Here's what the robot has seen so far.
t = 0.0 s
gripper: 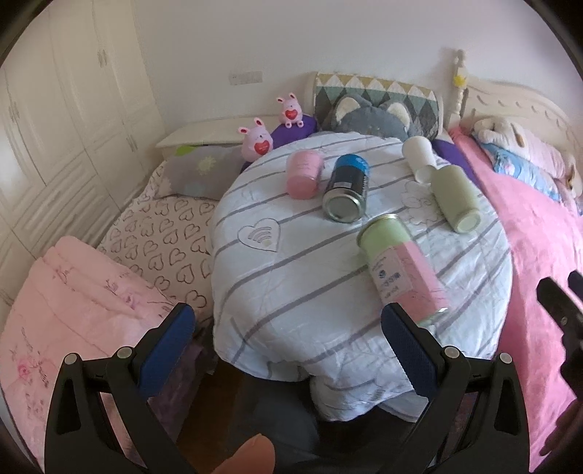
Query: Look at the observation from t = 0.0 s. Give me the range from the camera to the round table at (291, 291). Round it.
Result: 26cm.
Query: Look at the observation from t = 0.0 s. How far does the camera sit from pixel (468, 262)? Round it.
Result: 25cm.
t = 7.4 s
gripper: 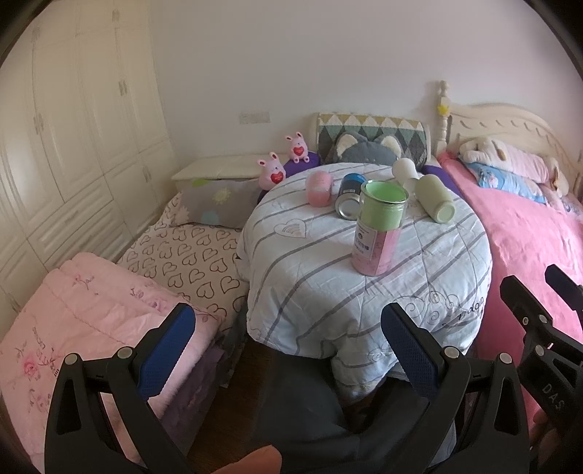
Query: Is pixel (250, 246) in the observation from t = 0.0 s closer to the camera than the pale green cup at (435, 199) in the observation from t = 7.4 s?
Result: Yes.
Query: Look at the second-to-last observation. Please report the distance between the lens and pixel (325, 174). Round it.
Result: 41cm.
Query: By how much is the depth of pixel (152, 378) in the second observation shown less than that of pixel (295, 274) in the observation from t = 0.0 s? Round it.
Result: 21cm.
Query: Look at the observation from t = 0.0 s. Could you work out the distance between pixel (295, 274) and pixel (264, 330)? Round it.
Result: 8cm.
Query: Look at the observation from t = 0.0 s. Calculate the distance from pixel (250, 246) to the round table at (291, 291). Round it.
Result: 9cm.
